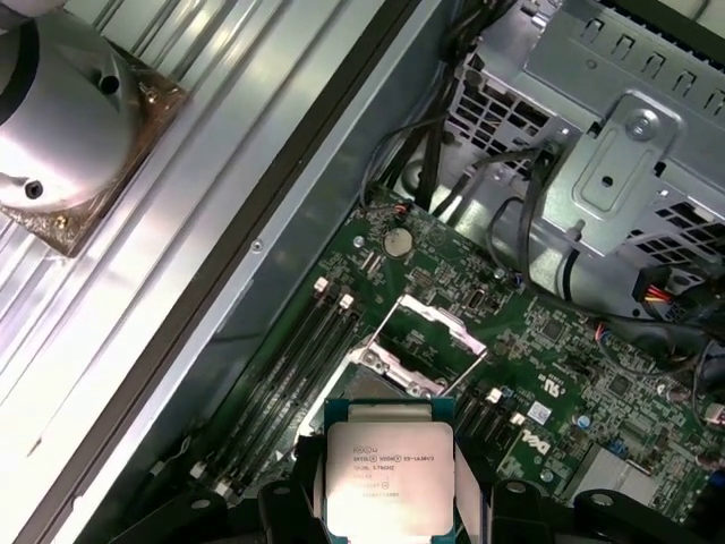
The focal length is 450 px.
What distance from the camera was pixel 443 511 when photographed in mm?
145

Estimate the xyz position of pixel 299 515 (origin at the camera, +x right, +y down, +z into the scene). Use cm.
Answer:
(-1.3, 4.8, 9.0)

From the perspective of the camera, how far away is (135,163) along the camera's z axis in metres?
0.336

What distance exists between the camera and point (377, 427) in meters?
0.145

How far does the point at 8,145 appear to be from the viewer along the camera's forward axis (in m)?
0.270

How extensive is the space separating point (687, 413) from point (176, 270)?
375mm

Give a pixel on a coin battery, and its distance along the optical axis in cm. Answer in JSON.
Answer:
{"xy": [397, 239], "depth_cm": 31.2}

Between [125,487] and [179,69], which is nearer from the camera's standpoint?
[125,487]

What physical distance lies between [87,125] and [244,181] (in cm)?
10.8

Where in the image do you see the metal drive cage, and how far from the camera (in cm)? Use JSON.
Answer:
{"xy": [616, 158], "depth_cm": 23.5}

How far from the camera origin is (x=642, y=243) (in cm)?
30.7

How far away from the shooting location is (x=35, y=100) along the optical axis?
26.4 cm

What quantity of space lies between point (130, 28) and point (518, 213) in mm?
335

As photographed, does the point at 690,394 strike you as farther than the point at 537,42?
Yes

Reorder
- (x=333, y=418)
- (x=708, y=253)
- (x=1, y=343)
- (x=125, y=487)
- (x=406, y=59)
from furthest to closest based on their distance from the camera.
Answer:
(x=1, y=343), (x=708, y=253), (x=125, y=487), (x=406, y=59), (x=333, y=418)

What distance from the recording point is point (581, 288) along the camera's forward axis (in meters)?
0.322

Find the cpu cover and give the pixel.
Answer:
(444, 324)

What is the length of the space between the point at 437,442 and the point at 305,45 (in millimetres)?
311

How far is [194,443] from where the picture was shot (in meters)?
0.305

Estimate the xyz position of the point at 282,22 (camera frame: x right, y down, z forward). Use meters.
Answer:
(-0.062, -0.197, 0.343)
